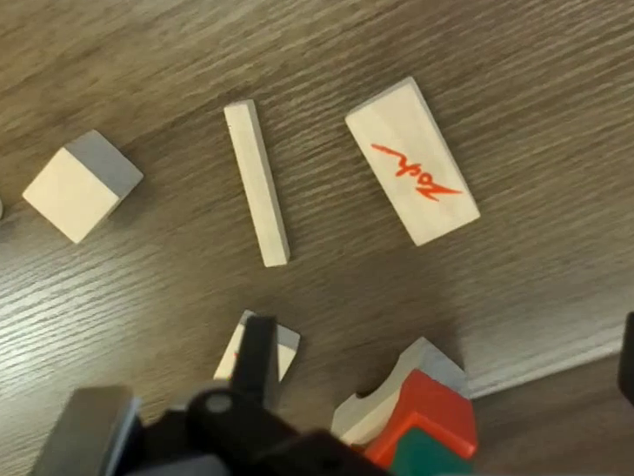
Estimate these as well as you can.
Q: Width of the pale rectangular block at pixel [392, 124] please.
A: 0.028m.
Q: The pale rectangular block at pixel [392, 124]: how long?
A: 0.059m.
